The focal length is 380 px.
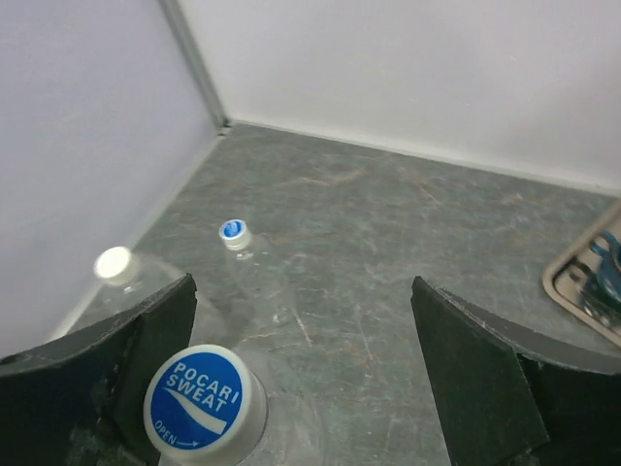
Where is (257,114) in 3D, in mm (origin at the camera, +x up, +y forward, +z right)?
(277, 879, -119)

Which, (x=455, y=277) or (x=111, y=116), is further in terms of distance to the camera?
(x=111, y=116)

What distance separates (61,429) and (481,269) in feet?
1.940

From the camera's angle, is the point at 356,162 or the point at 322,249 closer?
the point at 322,249

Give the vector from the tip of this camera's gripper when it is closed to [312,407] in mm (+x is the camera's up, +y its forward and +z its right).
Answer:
(-210, 354, 7)

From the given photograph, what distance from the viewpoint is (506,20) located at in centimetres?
51.1

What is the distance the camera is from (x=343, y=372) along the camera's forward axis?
20.54 inches

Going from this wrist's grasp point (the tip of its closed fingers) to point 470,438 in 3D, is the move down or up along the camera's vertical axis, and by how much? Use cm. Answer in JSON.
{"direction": "down", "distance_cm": 3.2}

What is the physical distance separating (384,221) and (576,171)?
33.1cm

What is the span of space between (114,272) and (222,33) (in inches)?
21.75

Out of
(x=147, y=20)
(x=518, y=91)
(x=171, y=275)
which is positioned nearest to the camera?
(x=171, y=275)

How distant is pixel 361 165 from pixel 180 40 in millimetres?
447

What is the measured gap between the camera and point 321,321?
57.0cm

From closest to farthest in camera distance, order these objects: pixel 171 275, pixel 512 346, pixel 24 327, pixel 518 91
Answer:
pixel 512 346, pixel 171 275, pixel 518 91, pixel 24 327

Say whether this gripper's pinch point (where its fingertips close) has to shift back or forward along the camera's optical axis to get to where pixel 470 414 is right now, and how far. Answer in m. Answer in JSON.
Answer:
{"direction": "back", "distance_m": 0.052}

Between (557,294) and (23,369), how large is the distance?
608mm

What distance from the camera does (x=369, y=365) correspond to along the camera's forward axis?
521 mm

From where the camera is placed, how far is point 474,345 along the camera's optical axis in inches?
3.68

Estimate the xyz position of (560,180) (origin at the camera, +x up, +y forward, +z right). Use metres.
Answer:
(0.091, 0.640, 0.429)

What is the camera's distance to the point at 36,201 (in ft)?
2.007

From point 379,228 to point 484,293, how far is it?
19.3 cm

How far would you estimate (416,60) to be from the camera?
0.612 metres

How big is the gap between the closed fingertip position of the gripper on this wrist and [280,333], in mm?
443

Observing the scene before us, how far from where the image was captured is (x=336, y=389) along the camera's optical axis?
1.676ft

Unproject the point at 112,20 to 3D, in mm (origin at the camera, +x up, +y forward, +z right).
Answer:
(365, 643, -337)

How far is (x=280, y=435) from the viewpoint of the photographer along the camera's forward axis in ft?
1.607

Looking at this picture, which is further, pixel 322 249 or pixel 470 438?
pixel 322 249
